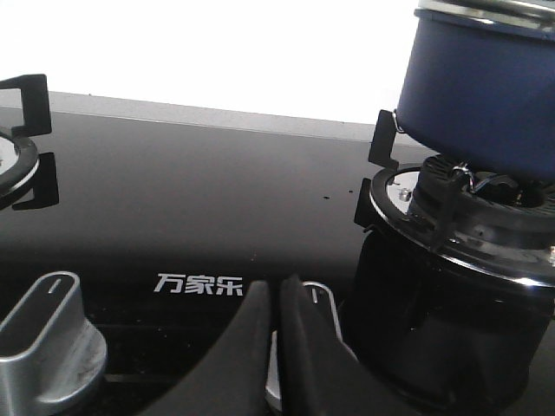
Tell me how far into the scene the spot at [362, 402] sits, measured from the camera. [cm] Answer in JSON. Answer: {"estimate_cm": 6.5}
Has the spot at [42, 317] got more than 6.7 centimetres of space between it and the camera? Answer in JSON. Answer: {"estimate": true}
Find the depth of the spot at [234, 299]. [cm] Answer in JSON. Answer: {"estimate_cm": 22.8}
The spot at [369, 34] — depth in cm? Answer in JSON. Answer: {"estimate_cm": 53.2}
Report the depth value at the spot at [205, 304]. [cm] Answer in JSON. Answer: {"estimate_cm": 22.2}
